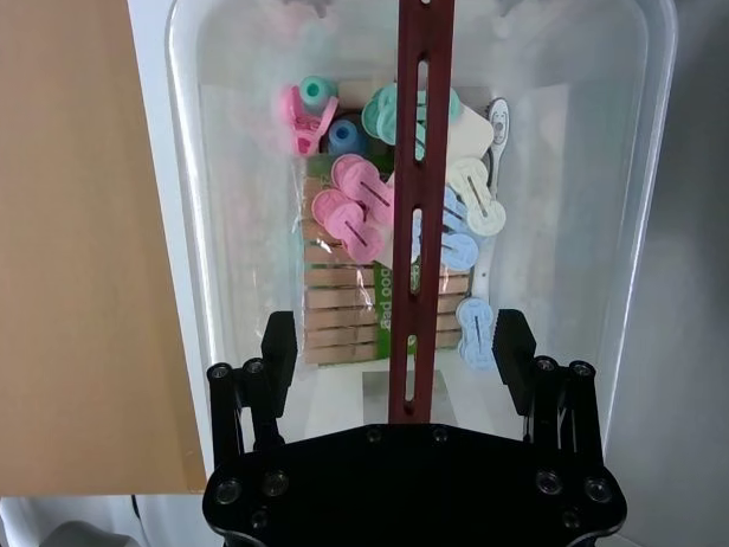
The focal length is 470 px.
depth to the spot at (344,63) (centimetres): 30.0
depth to the spot at (468,174) (centimetres): 31.5
depth to the spot at (57,190) (centimetres): 38.8
depth to the spot at (11,531) (centimetres): 63.7
